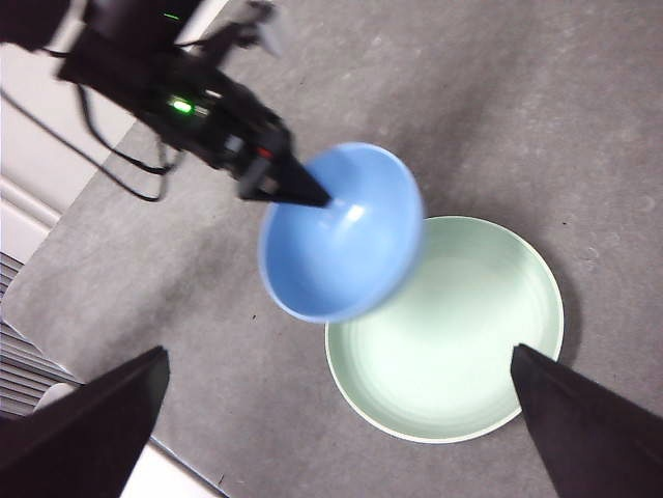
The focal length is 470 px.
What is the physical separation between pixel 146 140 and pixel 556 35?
0.649 m

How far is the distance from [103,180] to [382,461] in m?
0.678

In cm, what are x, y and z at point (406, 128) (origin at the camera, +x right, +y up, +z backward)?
(8.0, 14.3, -55.8)

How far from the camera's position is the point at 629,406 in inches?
3.46

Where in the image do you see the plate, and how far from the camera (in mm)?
(455, 341), 395 mm

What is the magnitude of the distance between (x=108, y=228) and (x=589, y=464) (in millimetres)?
753

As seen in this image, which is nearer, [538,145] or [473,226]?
[473,226]

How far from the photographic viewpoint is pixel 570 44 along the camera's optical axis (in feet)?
1.691

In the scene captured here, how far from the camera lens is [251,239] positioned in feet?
1.891

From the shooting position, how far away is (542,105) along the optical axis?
490 mm

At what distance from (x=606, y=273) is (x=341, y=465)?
0.877 ft

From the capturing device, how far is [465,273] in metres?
0.428

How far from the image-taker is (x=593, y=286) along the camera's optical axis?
0.377 meters

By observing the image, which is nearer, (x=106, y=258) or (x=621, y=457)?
(x=621, y=457)

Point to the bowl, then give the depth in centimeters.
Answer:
(341, 234), 40.5 centimeters

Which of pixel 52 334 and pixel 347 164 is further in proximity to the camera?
pixel 52 334

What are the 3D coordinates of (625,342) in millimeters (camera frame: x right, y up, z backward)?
(211, -71, -348)

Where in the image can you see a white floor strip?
(31, 228)

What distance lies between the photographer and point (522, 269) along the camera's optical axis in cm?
39.3

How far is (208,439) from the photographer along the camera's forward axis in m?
0.457
